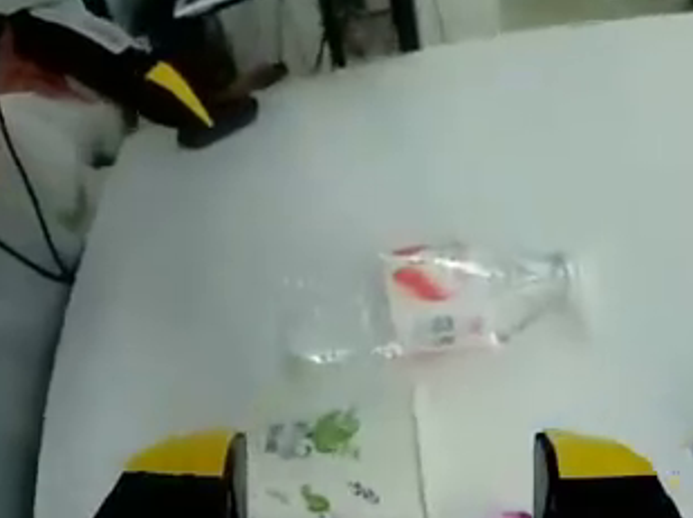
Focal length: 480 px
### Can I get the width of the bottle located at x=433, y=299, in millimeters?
57 millimeters

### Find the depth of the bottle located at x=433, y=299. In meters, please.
0.232 meters

